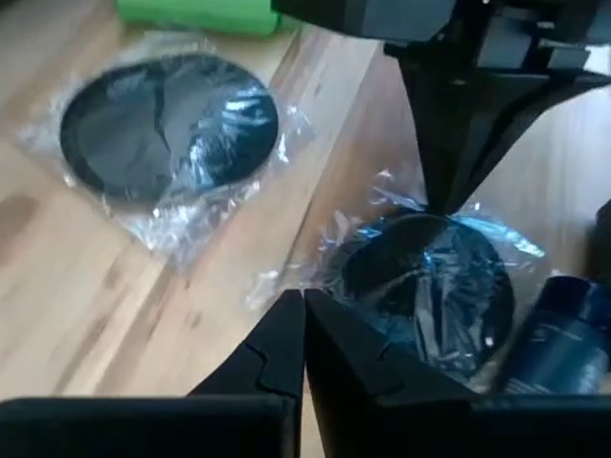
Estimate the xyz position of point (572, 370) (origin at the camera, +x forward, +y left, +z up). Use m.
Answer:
(0.175, -0.103, -0.055)

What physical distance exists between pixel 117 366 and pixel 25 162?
96 millimetres

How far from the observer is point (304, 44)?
23.9 centimetres

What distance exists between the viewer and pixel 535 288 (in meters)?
0.212

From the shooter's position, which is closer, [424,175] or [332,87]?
[424,175]

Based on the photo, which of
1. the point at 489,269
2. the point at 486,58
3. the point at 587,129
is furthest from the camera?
the point at 587,129

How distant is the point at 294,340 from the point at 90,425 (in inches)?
1.78

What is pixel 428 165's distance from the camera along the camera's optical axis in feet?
0.661

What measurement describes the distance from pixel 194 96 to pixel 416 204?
0.119 m

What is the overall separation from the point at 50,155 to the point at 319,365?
0.514 ft

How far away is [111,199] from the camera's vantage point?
0.568ft

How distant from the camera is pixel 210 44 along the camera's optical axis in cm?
21.9

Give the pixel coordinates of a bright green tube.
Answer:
[194,9]

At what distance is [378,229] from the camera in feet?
0.661

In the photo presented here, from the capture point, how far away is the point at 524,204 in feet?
0.759

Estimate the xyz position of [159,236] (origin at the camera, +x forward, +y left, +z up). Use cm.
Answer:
(17.4, 6.1, -0.3)

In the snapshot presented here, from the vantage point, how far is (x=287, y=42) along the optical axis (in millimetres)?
236

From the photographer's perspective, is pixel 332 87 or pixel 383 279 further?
pixel 332 87
